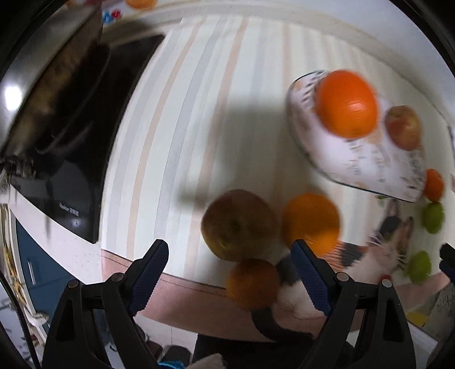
In an unmirrored copy of the camera image, which side of the brownish apple near column 239, row 224 would the black stovetop near column 85, row 158 appear on: right or left? Answer: left
To shift the view from the black stovetop near column 85, row 158 toward the brownish apple near column 239, row 224, should the camera pan left or right? Answer: right
With only the camera's flash lighting them and equally reflective surfaces, which should I tell someone will look brighter, the black stovetop near column 85, row 158 or the brownish apple near column 239, row 224? Answer: the brownish apple
